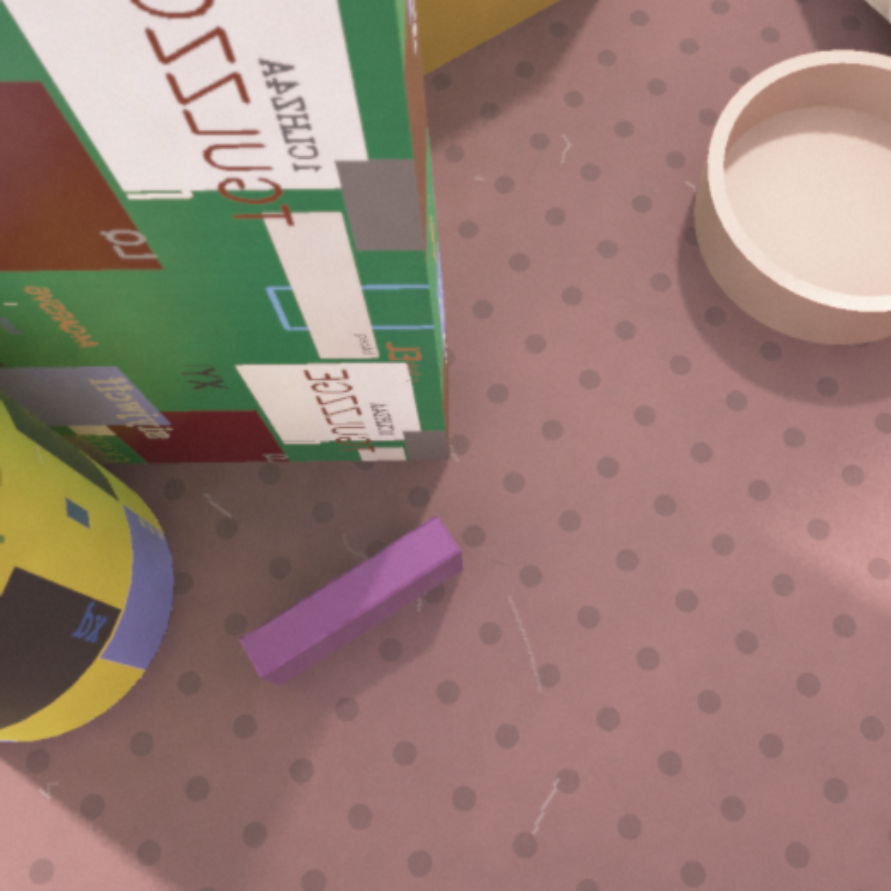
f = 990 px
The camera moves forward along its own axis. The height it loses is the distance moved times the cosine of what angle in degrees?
18
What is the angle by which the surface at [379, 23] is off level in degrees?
90
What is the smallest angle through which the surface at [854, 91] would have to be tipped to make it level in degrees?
87
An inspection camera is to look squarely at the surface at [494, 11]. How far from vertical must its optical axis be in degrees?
90
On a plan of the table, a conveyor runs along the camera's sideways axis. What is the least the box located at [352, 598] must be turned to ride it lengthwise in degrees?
32
